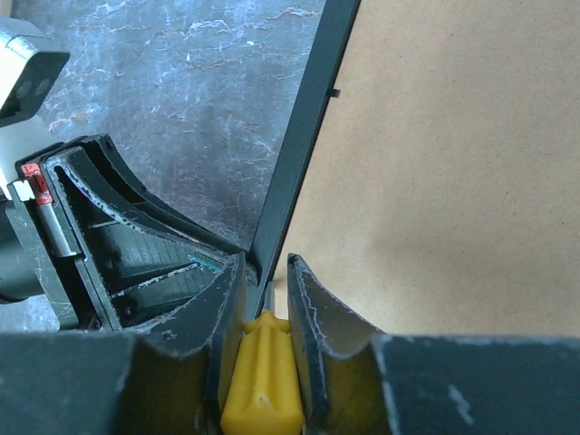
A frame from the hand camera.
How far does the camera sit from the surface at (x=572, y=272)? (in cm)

Estimated at 16.1 centimeters.

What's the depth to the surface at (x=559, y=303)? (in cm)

It's about 16.3 centimeters away.

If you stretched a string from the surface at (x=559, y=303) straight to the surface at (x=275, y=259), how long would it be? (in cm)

I get 13.6 centimeters.

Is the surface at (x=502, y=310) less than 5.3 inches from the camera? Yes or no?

no

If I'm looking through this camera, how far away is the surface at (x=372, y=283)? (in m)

It's about 0.202 meters away.

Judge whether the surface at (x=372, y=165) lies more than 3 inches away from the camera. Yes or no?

yes

